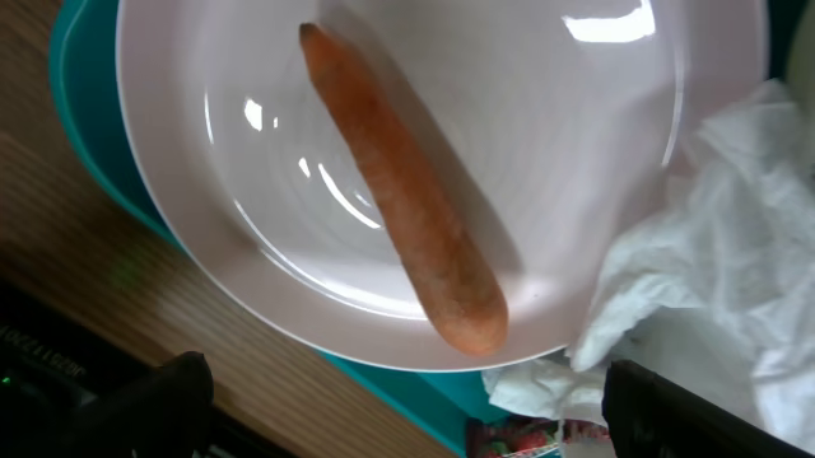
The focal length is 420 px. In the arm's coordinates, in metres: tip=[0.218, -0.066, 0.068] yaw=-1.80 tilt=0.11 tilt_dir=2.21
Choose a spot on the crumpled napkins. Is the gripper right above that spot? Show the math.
Crumpled napkins: pixel (713, 242)
Spot straight below the gripper: (417, 254)
Gap right in the picture ≈ 0.085 m
Gap up in the picture ≈ 0.016 m
Picture right, in the arm's axes = (cos(yaw), sin(yaw)) = (cos(-1.80), sin(-1.80)) = (-0.227, -0.974)
Picture up, in the arm's axes = (-sin(yaw), cos(yaw)) = (0.974, -0.227)
Move = gap right × picture right + gap up × picture up = 0.085 × (-0.227, -0.974) + 0.016 × (0.974, -0.227) = (-0.004, -0.086) m
New position = tip + move = (0.218, -0.066) + (-0.004, -0.086) = (0.214, -0.152) m
Distance to move = √((-0.004)² + (-0.086)²) = 0.086 m
Lined up (within 0.02 m)? 0.086 ≥ 0.02, so no
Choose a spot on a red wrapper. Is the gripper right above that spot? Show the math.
Red wrapper: pixel (517, 437)
Spot straight below the gripper: (417, 254)
Gap right in the picture ≈ 0.046 m
Gap up in the picture ≈ -0.090 m
Picture right, in the arm's axes = (cos(yaw), sin(yaw)) = (cos(-1.80), sin(-1.80)) = (-0.227, -0.974)
Picture up, in the arm's axes = (-sin(yaw), cos(yaw)) = (0.974, -0.227)
Move = gap right × picture right + gap up × picture up = 0.046 × (-0.227, -0.974) + (-0.090) × (0.974, -0.227) = (-0.098, -0.024) m
New position = tip + move = (0.218, -0.066) + (-0.098, -0.024) = (0.120, -0.090) m
Distance to move = √((-0.098)² + (-0.024)²) = 0.101 m
Lined up (within 0.02 m)? 0.101 ≥ 0.02, so no
